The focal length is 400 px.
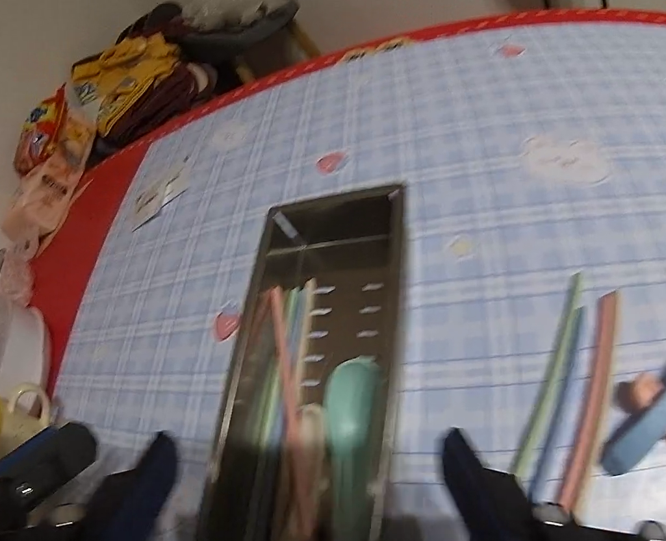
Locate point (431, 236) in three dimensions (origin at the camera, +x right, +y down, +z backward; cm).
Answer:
(6.4, -2.3, -25.6)

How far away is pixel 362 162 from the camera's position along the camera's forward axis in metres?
0.322

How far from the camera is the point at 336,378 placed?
0.676 ft

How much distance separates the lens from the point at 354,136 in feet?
1.138

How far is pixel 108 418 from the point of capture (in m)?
0.290

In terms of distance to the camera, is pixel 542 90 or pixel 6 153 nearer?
pixel 542 90

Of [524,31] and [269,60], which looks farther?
[269,60]

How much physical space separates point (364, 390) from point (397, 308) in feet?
0.152

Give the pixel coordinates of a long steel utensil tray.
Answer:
(390,259)

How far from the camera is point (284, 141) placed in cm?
38.7

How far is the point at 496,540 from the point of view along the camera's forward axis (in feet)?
0.223

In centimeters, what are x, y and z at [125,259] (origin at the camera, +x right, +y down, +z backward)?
(-23.1, -1.8, -40.6)

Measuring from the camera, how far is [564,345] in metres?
0.184

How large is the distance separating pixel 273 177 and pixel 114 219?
0.862 ft

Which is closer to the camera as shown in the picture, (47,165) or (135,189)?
(135,189)

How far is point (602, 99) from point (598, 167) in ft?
0.299

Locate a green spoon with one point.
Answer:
[351,415]

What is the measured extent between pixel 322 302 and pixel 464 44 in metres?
0.326

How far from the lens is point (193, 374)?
10.88 inches
